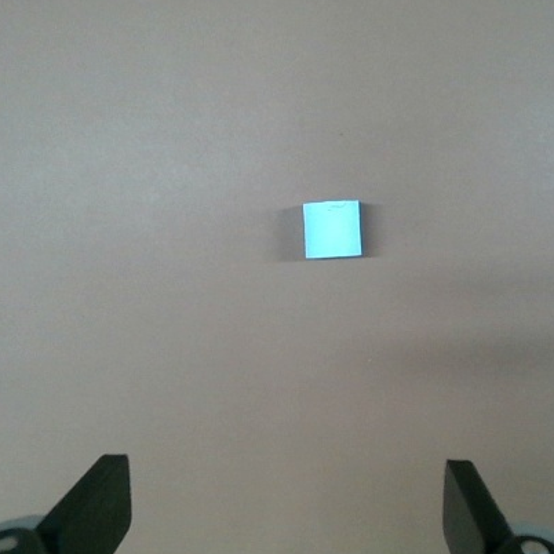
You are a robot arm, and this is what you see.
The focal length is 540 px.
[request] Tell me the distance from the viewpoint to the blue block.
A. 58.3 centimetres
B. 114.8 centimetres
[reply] A
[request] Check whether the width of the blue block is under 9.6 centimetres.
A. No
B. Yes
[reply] B
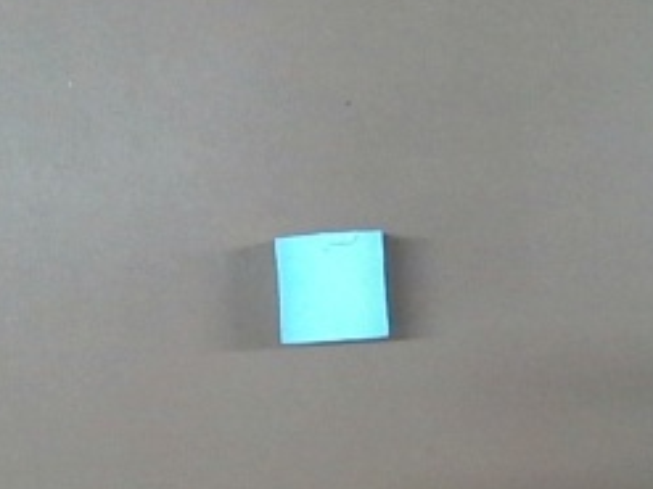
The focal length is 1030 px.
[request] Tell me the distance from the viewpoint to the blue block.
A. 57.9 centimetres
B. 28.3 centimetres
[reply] A
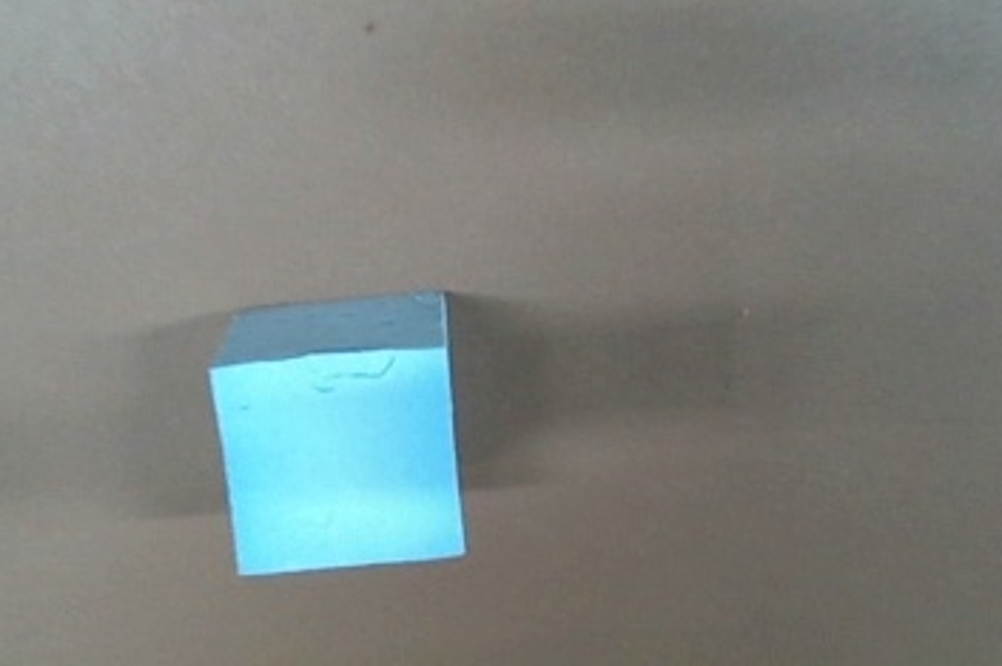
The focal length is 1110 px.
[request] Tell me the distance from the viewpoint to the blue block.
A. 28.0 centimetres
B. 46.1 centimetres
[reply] A
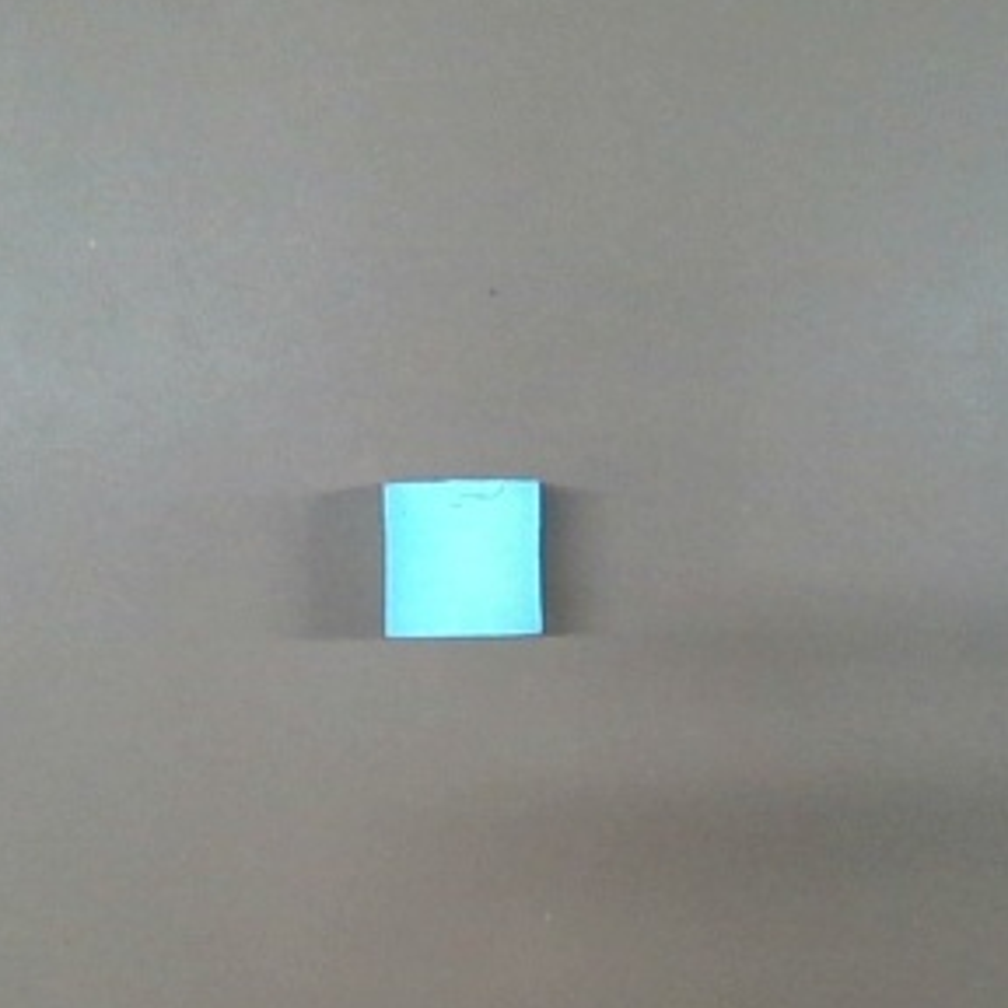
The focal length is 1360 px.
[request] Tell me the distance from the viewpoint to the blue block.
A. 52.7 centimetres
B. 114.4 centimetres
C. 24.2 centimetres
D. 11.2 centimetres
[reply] A
